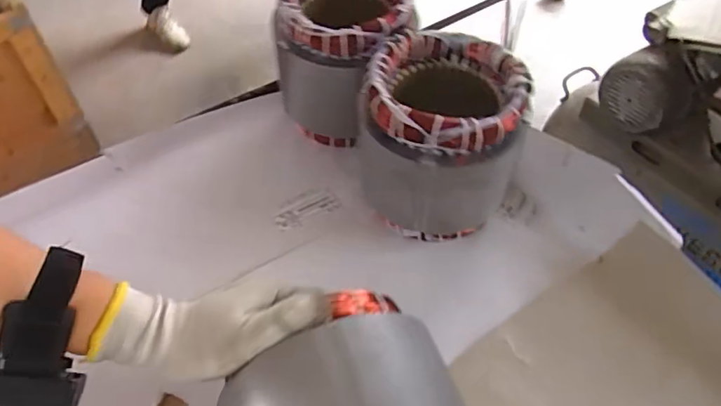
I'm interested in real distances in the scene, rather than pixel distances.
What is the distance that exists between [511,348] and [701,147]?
3.210 ft

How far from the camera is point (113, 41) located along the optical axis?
2211mm

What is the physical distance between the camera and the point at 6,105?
1.544 metres

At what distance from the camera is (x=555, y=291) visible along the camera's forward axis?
1.641 feet

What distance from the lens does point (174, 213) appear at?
0.596 m

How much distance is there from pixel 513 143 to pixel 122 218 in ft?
1.379

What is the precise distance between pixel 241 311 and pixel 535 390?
270 millimetres

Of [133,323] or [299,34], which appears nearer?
[133,323]

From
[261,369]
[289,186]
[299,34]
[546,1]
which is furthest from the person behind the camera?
[546,1]

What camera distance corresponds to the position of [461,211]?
1.656 ft

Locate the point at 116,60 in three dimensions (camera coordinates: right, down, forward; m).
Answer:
(-1.022, -0.596, 2.233)

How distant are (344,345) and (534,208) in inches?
12.73

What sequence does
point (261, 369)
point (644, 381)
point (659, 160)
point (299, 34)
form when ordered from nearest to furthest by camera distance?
1. point (261, 369)
2. point (644, 381)
3. point (299, 34)
4. point (659, 160)

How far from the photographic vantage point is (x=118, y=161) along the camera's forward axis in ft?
2.001

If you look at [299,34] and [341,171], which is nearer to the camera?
[299,34]

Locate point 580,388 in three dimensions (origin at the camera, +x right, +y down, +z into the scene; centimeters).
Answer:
(18.5, 15.5, 44.7)

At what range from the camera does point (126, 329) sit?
12.91 inches

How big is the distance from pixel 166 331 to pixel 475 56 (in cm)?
36.8

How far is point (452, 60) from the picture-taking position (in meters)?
0.530

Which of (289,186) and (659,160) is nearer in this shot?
(289,186)

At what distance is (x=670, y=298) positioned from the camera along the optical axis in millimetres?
458

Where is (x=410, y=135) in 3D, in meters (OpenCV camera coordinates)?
(0.042, -0.057, 0.450)

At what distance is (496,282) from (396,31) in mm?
262
